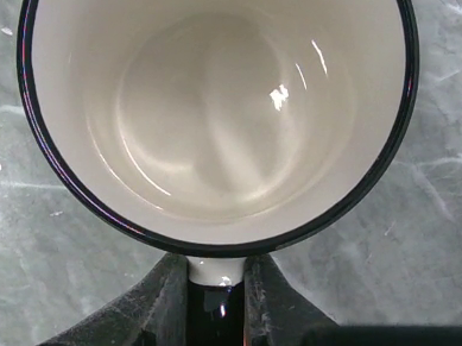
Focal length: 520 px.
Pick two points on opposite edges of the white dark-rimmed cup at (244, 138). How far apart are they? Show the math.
Real size ≈ 8.2 cm
Edges: (36, 138), (400, 138)
Size in pixels = 400 - 36 = 364 px
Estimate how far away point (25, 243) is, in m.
0.211
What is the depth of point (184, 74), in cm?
18.6
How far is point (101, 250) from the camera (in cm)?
21.4
